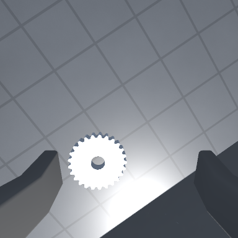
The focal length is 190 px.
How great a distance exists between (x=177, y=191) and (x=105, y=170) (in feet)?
1.851

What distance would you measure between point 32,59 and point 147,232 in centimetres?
60.7

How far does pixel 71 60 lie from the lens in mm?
180

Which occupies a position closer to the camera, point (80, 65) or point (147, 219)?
point (80, 65)

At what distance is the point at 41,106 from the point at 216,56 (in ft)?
0.605

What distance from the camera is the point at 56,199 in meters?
0.201

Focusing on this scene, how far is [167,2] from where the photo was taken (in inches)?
6.94

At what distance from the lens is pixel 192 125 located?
0.647 ft

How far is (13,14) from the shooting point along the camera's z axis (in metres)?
0.171

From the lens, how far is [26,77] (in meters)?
0.180

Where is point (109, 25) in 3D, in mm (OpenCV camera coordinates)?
(-9, -88, 177)

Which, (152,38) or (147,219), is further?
(147,219)

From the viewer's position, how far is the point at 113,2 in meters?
0.174

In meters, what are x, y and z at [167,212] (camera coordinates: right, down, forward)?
(0.162, 0.310, 0.605)

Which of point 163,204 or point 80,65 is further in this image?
point 163,204

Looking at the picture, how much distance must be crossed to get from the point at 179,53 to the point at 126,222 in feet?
2.230

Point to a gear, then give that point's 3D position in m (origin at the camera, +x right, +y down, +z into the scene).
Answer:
(92, 170), at (-0.026, 0.050, 0.185)

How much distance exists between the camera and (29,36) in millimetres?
175
